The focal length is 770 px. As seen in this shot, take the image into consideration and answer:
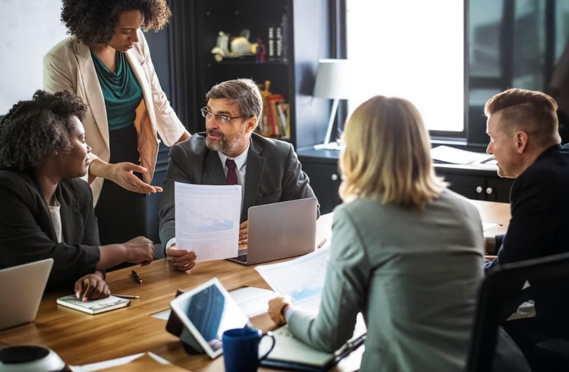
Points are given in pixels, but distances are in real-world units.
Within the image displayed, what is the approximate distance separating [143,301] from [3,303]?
388 mm

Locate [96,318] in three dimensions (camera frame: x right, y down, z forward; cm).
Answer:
(-49, 35, 202)

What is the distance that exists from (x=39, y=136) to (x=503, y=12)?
2787 mm

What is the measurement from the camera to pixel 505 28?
165 inches

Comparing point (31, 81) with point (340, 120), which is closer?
point (31, 81)

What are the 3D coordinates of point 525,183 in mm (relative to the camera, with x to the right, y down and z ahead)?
(671, -6, 2133)

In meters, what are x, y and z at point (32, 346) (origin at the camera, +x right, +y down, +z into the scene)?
(-0.53, 0.34, 1.63)

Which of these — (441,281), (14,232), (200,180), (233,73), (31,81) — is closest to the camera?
(441,281)

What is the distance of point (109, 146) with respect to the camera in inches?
132

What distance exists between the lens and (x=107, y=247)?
7.58 ft

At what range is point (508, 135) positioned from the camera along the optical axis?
7.62 feet

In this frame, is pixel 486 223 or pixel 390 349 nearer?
pixel 390 349

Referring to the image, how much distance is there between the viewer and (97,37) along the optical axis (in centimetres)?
314

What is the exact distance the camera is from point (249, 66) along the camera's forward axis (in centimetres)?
523

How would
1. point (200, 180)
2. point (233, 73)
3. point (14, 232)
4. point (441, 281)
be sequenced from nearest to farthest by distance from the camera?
point (441, 281) < point (14, 232) < point (200, 180) < point (233, 73)

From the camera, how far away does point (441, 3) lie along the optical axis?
4721 mm

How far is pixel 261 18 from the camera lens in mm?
5098

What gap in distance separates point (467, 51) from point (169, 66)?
1903 millimetres

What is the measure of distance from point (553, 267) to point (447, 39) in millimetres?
3665

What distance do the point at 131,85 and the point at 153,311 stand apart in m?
1.58

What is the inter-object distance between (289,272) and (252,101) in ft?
3.46

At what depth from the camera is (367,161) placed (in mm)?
1628

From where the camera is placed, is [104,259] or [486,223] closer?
[104,259]
